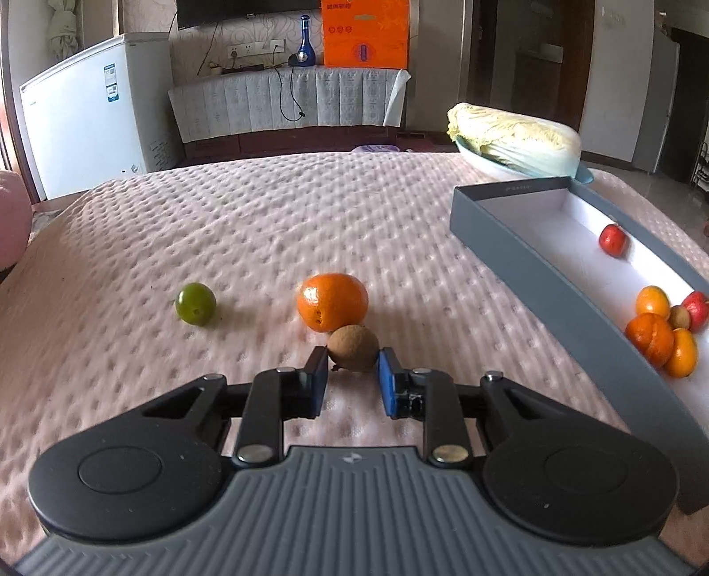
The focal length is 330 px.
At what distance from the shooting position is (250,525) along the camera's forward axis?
0.131 ft

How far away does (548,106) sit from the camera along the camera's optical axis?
7.700ft

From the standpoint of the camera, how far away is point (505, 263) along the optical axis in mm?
222

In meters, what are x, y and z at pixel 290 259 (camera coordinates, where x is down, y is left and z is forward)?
(-0.014, 0.049, 0.254)

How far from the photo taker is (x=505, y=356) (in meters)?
0.181

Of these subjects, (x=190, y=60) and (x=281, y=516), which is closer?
(x=281, y=516)

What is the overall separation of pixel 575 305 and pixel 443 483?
0.536ft

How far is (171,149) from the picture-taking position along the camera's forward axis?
5.308 feet

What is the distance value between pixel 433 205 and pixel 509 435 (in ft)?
0.953

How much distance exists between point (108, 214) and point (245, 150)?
4.741ft

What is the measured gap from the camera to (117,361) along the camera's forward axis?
0.169m

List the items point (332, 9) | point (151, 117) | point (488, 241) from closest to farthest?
1. point (488, 241)
2. point (332, 9)
3. point (151, 117)

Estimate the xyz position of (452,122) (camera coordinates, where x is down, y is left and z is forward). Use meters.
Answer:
(-0.224, -0.142, 0.427)

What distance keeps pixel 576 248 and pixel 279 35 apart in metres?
2.016

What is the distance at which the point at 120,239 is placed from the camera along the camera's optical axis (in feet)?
0.919

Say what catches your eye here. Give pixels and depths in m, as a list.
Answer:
- pink quilted bedspread (266, 212): 0.315 m
- small green fruit (195, 304): 0.189 m
- small brown fruit (352, 347): 0.152 m
- red fruit (613, 239): 0.246 m

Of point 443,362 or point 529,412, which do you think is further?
point 443,362

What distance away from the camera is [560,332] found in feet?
0.596
